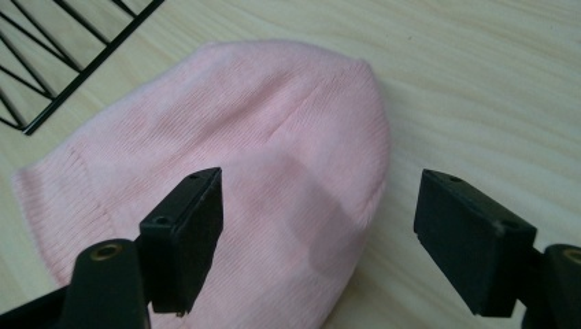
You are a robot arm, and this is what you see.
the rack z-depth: 26 centimetres
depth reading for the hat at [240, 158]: 17 centimetres
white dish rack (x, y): White dish rack not visible
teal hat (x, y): Not found
